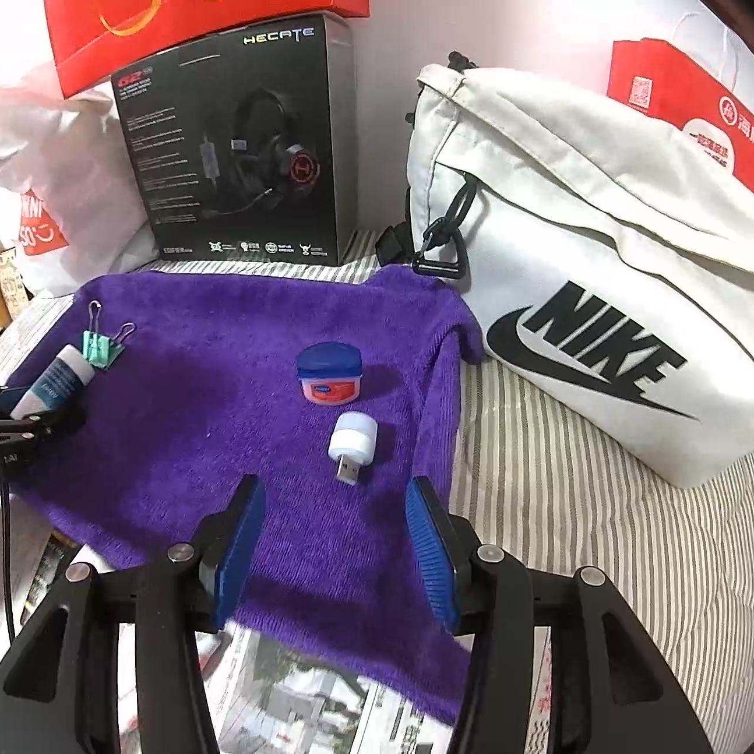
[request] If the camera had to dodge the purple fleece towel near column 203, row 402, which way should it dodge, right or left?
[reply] Right.
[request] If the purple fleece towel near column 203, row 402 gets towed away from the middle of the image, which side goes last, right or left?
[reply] Right.
